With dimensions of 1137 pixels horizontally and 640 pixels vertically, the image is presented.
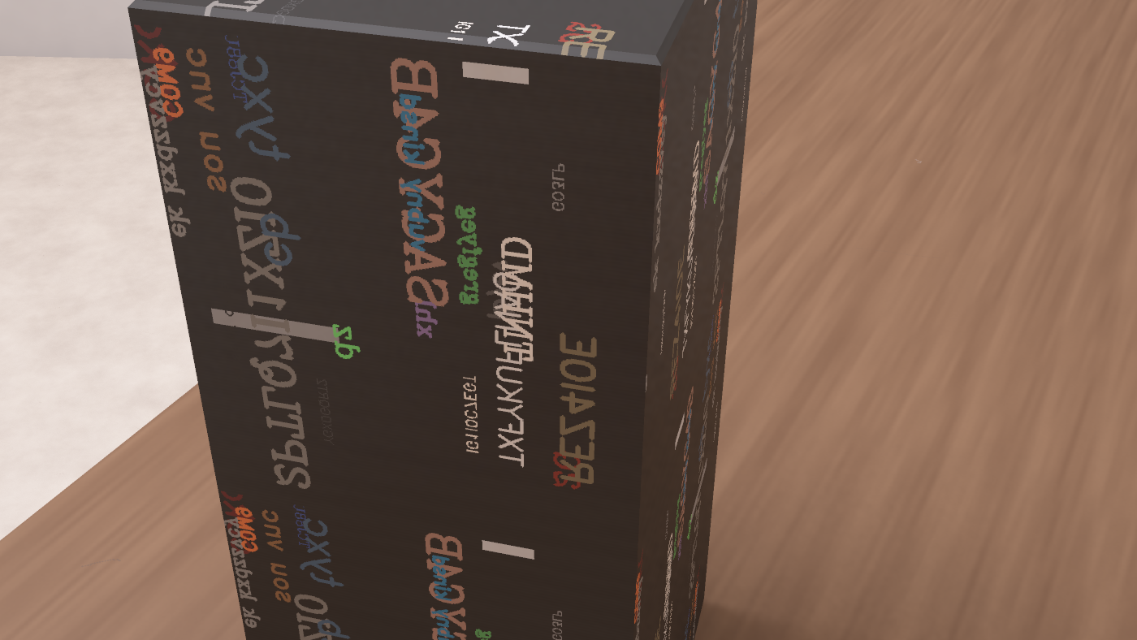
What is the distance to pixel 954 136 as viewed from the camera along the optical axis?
0.530 meters

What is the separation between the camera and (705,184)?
202 mm

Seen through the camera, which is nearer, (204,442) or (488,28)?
(488,28)

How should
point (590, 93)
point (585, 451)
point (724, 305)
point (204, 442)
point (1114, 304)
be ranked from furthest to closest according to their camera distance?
point (1114, 304), point (204, 442), point (724, 305), point (585, 451), point (590, 93)

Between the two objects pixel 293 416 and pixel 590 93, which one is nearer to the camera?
pixel 590 93

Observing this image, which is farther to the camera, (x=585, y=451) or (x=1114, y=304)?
(x=1114, y=304)

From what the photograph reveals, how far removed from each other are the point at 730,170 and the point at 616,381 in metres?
0.075

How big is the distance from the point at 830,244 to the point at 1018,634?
17.9 centimetres

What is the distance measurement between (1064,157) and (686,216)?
14.80 inches

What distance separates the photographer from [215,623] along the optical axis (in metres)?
0.315

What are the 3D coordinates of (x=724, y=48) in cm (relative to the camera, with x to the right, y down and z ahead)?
(2.4, -4.1, 20.1)

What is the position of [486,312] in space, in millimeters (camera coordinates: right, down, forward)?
(-11, -1, 172)

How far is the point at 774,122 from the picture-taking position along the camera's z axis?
1.772 feet

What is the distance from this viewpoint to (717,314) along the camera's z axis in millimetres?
251

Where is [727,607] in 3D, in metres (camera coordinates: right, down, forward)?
(0.038, 0.069, 0.321)

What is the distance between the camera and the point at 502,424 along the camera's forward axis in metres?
0.182

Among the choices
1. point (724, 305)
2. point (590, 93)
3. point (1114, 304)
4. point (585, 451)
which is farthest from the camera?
point (1114, 304)

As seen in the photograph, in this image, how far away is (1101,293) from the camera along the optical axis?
436 mm

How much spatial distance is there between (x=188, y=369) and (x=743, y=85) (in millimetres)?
1421

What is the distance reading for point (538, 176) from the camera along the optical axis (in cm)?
15.9

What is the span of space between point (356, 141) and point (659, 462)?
6.8cm

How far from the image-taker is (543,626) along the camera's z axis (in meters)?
0.202

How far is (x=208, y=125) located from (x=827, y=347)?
27.6 cm
